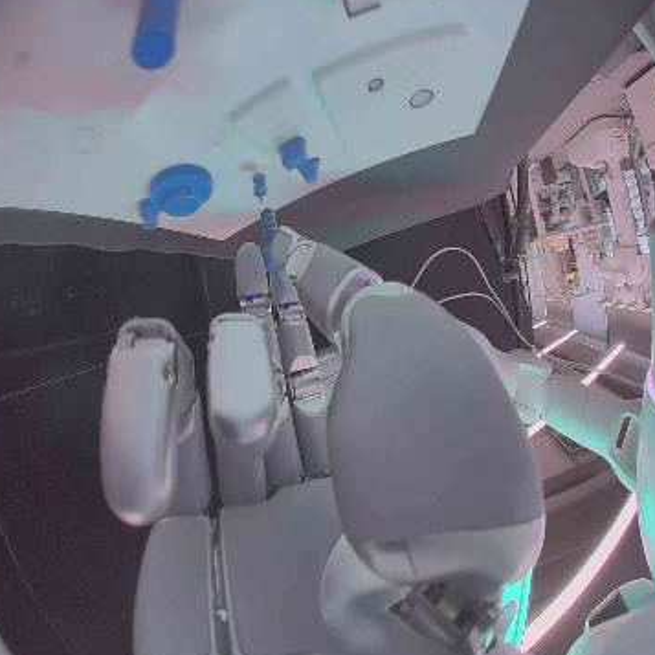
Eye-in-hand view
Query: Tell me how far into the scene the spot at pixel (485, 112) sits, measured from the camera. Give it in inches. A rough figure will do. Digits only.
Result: 8
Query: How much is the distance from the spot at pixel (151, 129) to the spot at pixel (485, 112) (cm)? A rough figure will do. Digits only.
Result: 33
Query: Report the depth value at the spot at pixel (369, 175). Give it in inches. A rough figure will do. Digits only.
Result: 13
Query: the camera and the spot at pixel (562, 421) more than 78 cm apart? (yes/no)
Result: No.
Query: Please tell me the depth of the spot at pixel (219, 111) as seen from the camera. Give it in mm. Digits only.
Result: 146
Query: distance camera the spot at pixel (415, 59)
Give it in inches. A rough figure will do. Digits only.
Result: 5
